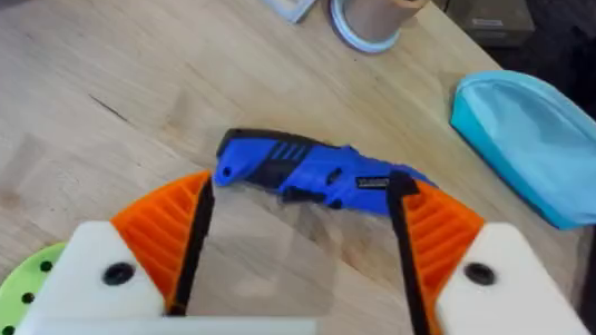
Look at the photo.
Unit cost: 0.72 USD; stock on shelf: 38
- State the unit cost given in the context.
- 0.72 USD
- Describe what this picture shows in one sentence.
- A gripper with two orange-padded fingers is poised over a blue and black handheld tool on a light wooden surface, with a turquoise pouch-like item to the right and part of a green disc with dark holes at the lower left.
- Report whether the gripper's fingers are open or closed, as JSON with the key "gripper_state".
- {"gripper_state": "open"}
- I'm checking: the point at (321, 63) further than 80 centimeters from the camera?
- No
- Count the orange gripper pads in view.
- Two orange pads
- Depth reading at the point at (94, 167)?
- 27.8 centimeters
